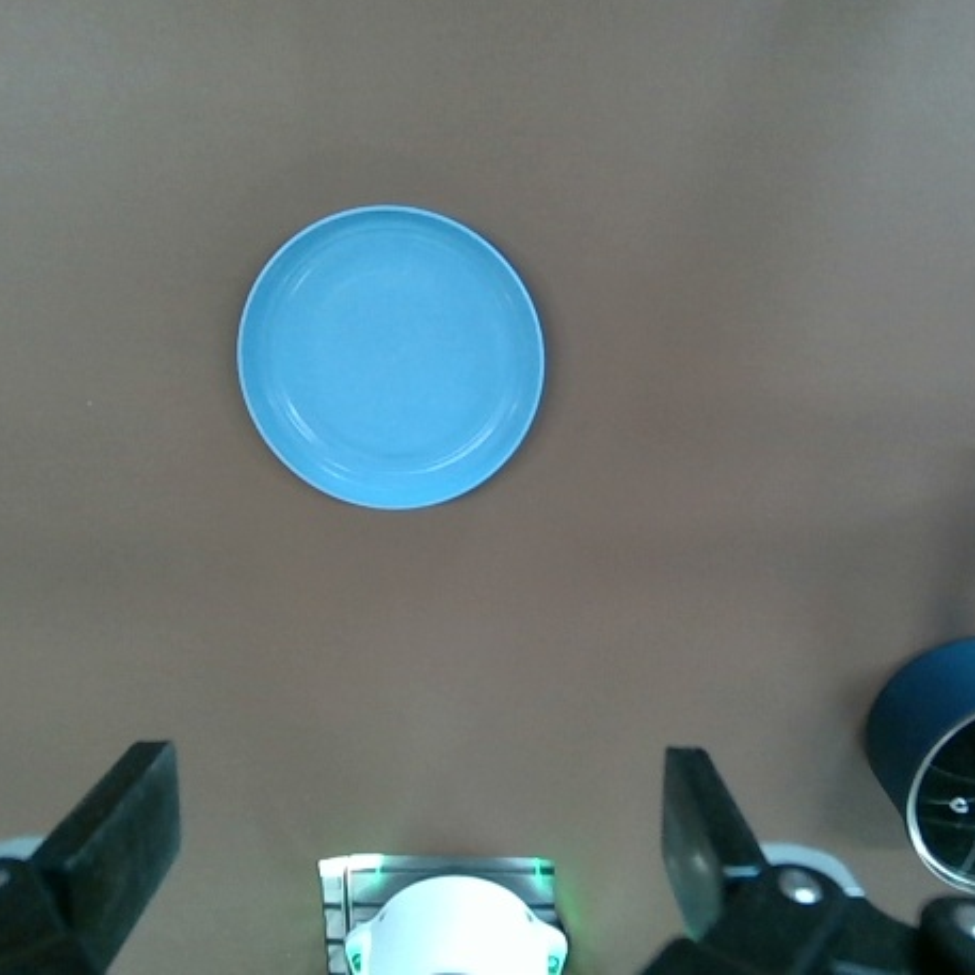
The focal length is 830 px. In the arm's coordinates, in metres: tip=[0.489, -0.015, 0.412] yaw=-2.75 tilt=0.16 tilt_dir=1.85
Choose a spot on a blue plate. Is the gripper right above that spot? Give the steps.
Blue plate: at (389, 350)
Where the gripper would land: (472, 386)
Error right in the picture ≈ -0.056 m
Error up in the picture ≈ 0.024 m
Picture right, in the arm's axes = (cos(yaw), sin(yaw)) = (cos(-2.75), sin(-2.75)) = (-0.924, -0.382)
Picture up, in the arm's axes = (-sin(yaw), cos(yaw)) = (0.382, -0.924)
Move = error right * picture right + error up * picture up = -0.056 * (-0.924, -0.382) + 0.024 * (0.382, -0.924) = (0.061, -0.001) m
New position = tip + move = (0.489, -0.015) + (0.061, -0.001) = (0.550, -0.016) m
Length of the move = sqrt(0.061^2 + (-0.001)^2) = 0.061 m
Lined up (within 0.02 m)? 0.061 >= 0.02, so no
